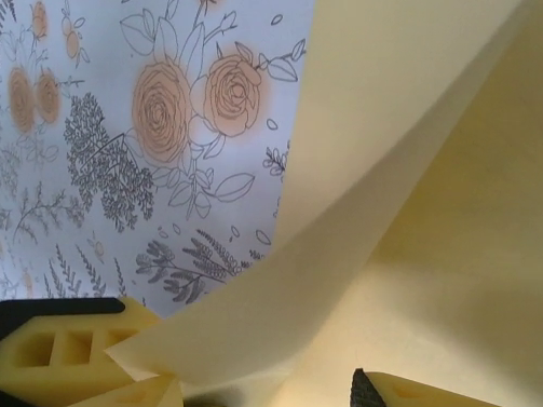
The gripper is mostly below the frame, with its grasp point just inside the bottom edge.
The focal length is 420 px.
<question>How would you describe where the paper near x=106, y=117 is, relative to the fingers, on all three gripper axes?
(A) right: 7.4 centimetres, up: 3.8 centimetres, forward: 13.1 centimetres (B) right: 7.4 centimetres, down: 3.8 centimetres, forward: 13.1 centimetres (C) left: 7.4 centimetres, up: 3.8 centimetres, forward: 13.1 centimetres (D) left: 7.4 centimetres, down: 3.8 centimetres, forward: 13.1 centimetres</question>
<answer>C</answer>
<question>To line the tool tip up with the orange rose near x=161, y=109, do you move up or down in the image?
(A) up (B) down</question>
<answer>A</answer>
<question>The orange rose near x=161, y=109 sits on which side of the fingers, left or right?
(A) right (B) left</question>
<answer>B</answer>
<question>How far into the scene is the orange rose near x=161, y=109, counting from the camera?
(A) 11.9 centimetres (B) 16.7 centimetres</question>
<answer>B</answer>
